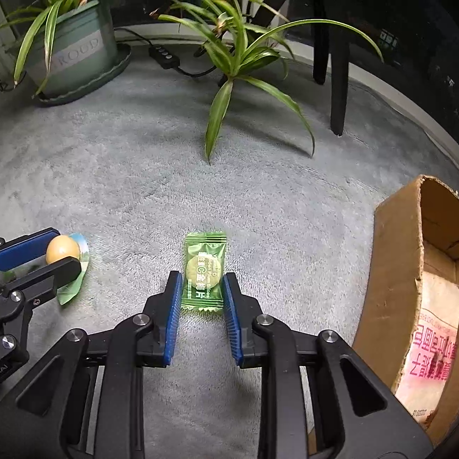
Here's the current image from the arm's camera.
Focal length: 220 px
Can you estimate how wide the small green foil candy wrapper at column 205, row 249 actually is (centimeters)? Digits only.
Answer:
2.2
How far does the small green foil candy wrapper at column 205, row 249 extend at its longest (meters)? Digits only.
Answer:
0.047
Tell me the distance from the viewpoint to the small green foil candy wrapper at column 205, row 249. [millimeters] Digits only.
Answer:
130
